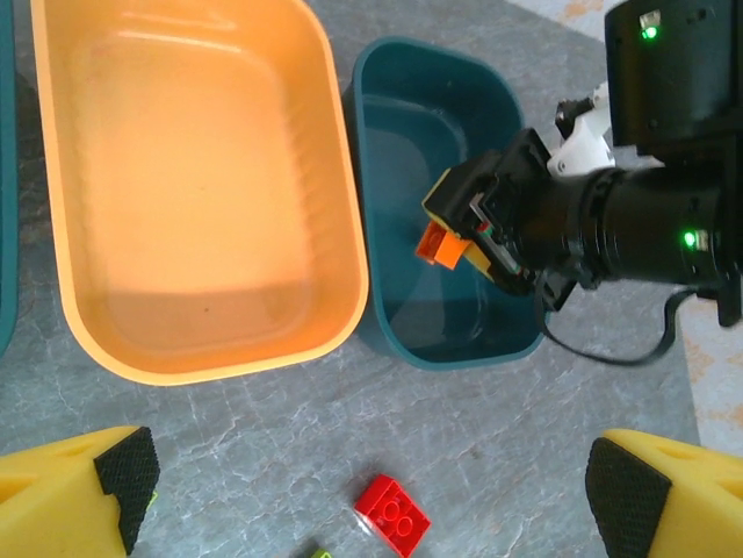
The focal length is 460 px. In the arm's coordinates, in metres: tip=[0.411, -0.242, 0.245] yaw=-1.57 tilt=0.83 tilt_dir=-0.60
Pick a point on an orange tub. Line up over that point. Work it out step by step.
Orange tub: pixel (210, 241)
Spot straight below the gripper: (184, 400)
Gap right in the picture ≈ 0.009 m
Gap up in the picture ≈ 0.104 m
Picture right, in the arm's axes = (cos(yaw), sin(yaw)) = (cos(-1.57), sin(-1.57)) = (0.001, -1.000)
Picture up, in the arm's axes = (-sin(yaw), cos(yaw)) = (1.000, 0.001)
Move = gap right · picture right + gap up · picture up = 0.009 · (0.001, -1.000) + 0.104 · (1.000, 0.001) = (0.104, -0.009) m
Target = tip + move = (0.411, -0.242) + (0.104, -0.009) = (0.515, -0.251) m
Length of the move = √(0.104² + (-0.009)²) = 0.104 m
Lined up before the move (within 0.02 m)? 0.104 ≥ 0.02, so no
